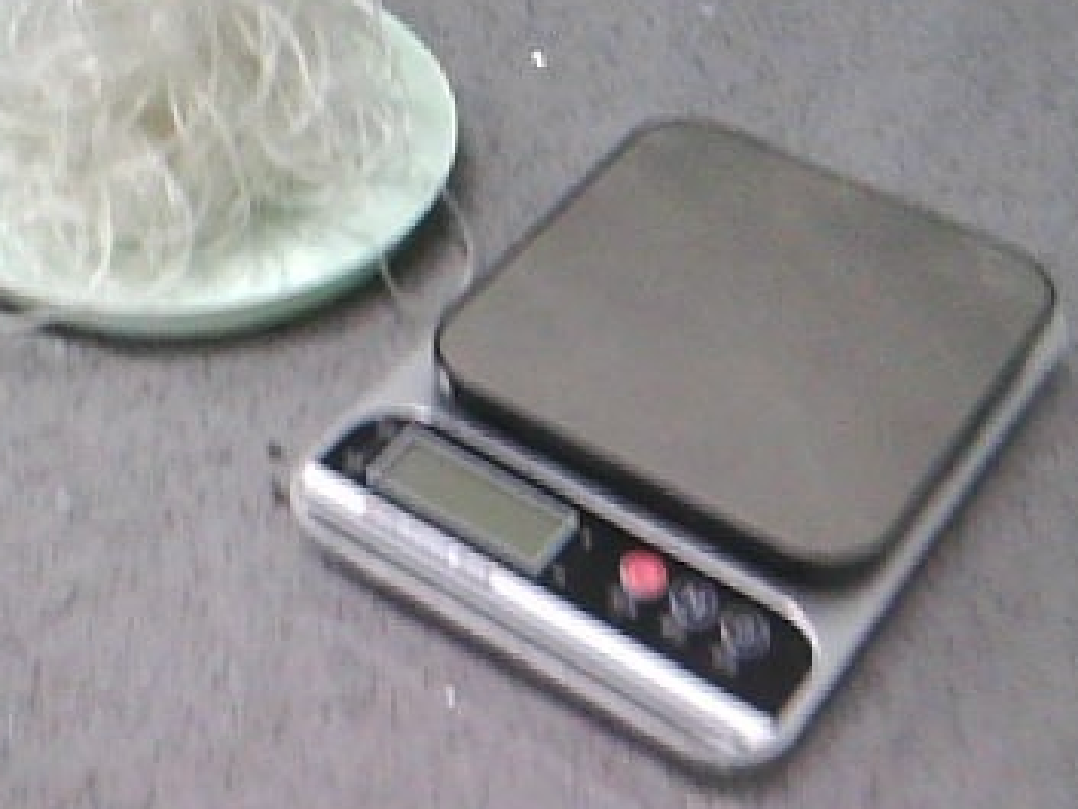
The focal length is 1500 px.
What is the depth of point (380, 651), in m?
0.393
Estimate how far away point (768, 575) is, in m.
0.382
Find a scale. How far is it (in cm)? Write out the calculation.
Location: (667, 465)
Opposite edges: (489, 275), (916, 566)
Apparent size = sqrt((916 - 489)^2 + (566 - 275)^2) = 517 px
True size ≈ 14.0 cm
Depth = focal length * true size / apparent size = 1500 * 14.0 / 517 = 40.6 cm
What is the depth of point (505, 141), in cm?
52.0
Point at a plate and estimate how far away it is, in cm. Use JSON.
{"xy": [300, 261], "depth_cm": 46.2}
